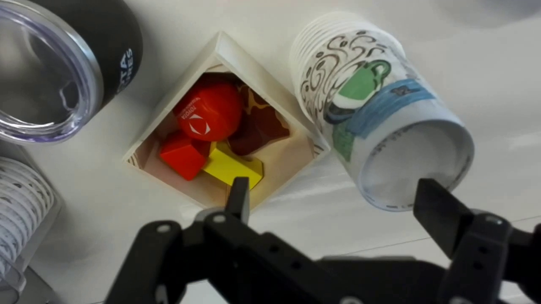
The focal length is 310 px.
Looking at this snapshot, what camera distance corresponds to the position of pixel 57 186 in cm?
36.1

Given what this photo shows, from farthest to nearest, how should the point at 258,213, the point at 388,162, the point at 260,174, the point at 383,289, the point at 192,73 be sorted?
the point at 258,213, the point at 260,174, the point at 192,73, the point at 388,162, the point at 383,289

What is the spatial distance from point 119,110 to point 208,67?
13.4 centimetres

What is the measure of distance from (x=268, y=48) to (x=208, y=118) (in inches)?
3.42

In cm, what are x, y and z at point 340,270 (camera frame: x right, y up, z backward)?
(2.0, -3.5, -9.1)

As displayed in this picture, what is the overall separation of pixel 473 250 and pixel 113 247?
44.9 centimetres

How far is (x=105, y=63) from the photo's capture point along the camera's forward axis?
19.1cm

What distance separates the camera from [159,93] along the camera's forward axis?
30.3 centimetres

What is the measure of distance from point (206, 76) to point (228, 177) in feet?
0.376

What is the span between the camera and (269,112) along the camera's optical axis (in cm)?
31.4

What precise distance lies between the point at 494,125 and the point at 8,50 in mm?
443

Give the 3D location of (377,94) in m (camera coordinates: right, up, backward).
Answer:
(0.056, 0.031, -0.165)

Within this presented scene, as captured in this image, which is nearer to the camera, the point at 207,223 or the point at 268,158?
the point at 207,223

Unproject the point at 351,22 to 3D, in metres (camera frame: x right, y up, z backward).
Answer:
(0.063, 0.103, -0.243)

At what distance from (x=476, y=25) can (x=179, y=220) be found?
393 millimetres

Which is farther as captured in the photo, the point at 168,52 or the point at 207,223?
the point at 168,52

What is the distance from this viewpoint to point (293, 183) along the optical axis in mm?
388

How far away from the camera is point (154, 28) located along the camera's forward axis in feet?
0.880

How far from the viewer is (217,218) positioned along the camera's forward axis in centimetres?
11.4

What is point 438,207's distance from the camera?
13.7 cm

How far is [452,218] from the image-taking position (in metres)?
0.127

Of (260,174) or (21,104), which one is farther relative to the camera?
(260,174)

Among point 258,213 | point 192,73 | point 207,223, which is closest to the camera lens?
point 207,223
